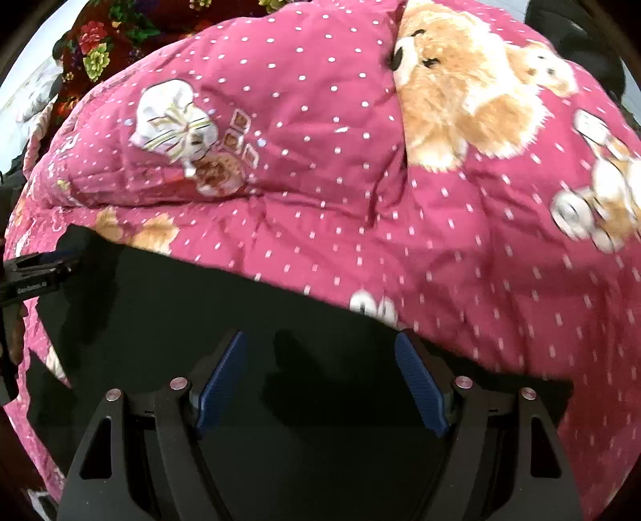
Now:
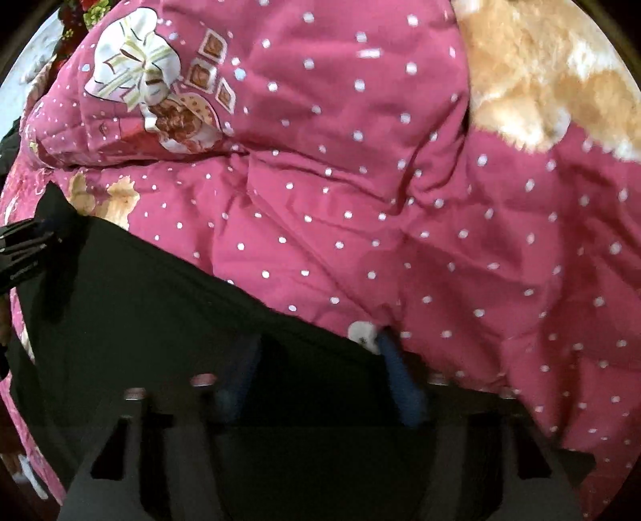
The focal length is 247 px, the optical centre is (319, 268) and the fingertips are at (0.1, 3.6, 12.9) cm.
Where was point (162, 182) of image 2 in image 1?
[199, 217]
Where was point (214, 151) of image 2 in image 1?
[237, 194]
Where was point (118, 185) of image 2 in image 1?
[157, 221]
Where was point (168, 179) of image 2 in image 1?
[203, 215]
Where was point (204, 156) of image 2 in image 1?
[229, 198]
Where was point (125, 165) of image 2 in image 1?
[159, 205]
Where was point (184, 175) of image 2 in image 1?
[215, 212]
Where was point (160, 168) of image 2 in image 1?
[194, 207]
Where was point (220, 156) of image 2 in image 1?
[241, 197]
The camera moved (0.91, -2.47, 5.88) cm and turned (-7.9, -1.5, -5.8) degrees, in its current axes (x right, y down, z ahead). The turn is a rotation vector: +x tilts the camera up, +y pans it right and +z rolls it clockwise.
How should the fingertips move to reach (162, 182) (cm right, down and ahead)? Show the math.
Match in image 1: (199, 217)
Lens distortion: too large to triangulate
Depth by eye ≈ 13.5 cm
Right of the camera ≈ -10.6 cm
Down from the camera ≈ -5.8 cm
Offset = (right, down, depth) − fingertips = (-10.6, -5.8, 13.5) − (0.1, 3.6, 12.9) = (-10.7, -9.4, 0.6) cm
Is that point where the fingertips would close? no
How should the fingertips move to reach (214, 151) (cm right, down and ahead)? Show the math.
Match in image 1: (237, 194)
Lens distortion: too large to triangulate
Depth by eye ≈ 13.6 cm
Right of the camera ≈ -6.7 cm
Down from the camera ≈ -7.5 cm
Offset = (right, down, depth) − fingertips = (-6.7, -7.5, 13.6) − (0.1, 3.6, 12.9) = (-6.8, -11.1, 0.7) cm
Is that point where the fingertips would close? no
